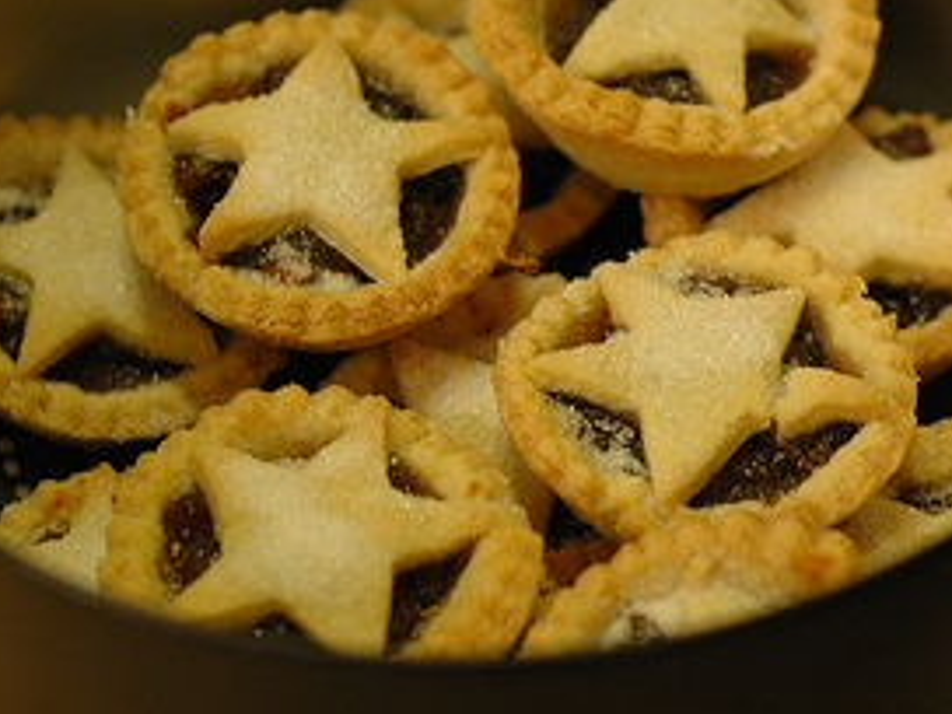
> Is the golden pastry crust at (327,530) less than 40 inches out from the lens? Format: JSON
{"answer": true}
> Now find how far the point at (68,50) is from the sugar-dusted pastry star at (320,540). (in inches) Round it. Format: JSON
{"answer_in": 6}
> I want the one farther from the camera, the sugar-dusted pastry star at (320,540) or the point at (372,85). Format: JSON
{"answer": "point at (372,85)"}
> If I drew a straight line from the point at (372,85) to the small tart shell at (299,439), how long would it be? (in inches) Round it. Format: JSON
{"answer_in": 3}
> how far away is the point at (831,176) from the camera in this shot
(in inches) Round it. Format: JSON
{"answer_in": 21}
